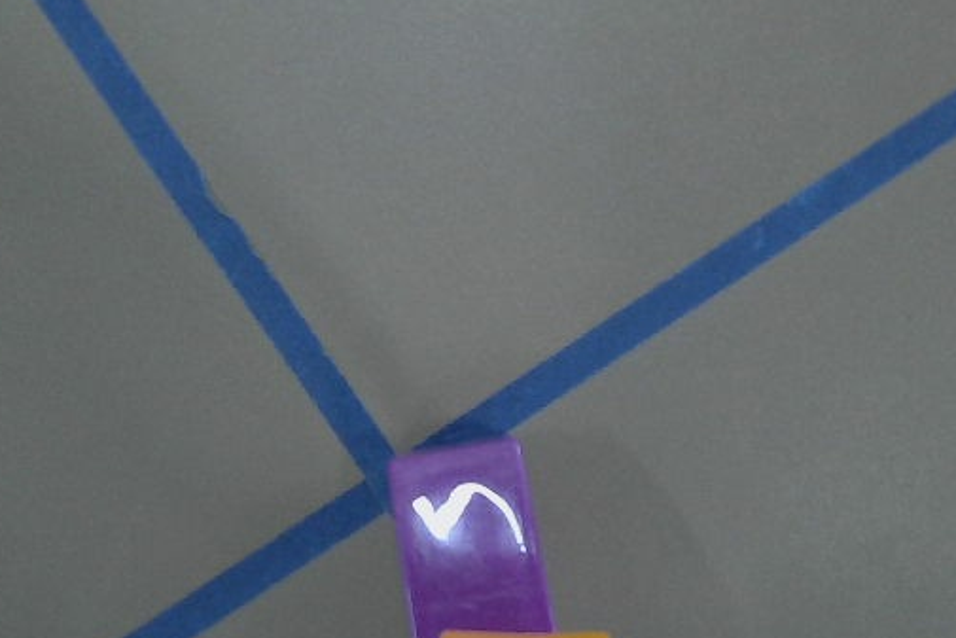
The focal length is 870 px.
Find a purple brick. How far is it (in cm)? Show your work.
Position in the image: (462, 498)
Edge pixels: (407, 592), (544, 570)
Size in pixels = √((544 − 407)² + (592 − 570)²) = 139 px
True size ≈ 3.0 cm
Depth = focal length × true size / size in pixels = 870 × 3.0 / 139 = 18.8 cm
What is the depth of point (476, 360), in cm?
21.8
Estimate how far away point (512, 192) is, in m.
0.216
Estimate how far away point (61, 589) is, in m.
0.221
